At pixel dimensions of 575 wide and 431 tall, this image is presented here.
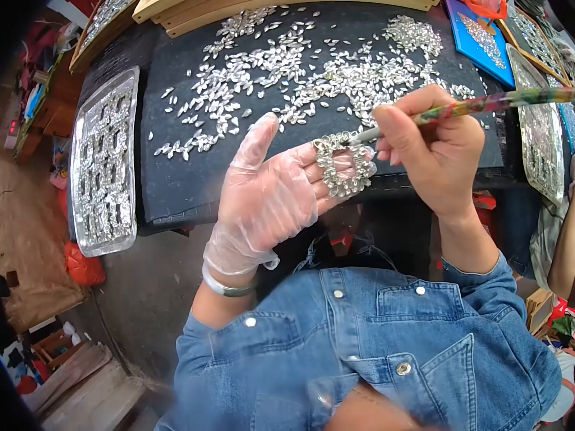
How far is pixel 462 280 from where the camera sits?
21.6 cm

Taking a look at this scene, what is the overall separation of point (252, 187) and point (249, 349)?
6.27 inches

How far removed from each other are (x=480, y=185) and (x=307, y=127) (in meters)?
0.242

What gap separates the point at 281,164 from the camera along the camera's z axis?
0.199 metres

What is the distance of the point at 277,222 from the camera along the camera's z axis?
0.206 metres

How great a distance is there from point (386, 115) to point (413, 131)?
21 millimetres

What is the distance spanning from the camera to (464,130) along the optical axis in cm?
9.8

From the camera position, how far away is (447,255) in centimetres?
23.2

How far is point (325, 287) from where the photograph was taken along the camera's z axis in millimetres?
249

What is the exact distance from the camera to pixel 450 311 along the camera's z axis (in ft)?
0.559

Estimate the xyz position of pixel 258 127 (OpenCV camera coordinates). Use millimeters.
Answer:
(-24, -70, 164)

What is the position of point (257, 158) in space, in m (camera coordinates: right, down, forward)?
(-0.024, -0.046, 0.175)

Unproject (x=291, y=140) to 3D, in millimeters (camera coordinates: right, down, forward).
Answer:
(3, -81, 232)

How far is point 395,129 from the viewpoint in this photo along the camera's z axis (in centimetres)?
11.6

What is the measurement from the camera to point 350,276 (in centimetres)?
25.8

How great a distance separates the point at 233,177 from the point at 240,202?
22 millimetres
